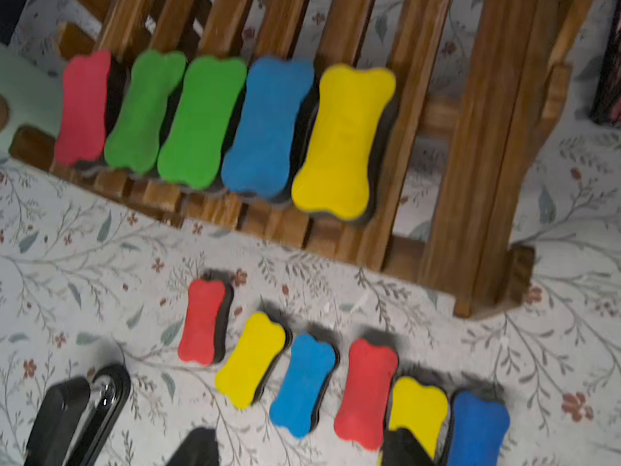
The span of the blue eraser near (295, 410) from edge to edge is 33 millimeters.
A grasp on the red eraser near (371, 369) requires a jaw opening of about 33 millimeters.
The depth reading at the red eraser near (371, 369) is 294 millimeters.
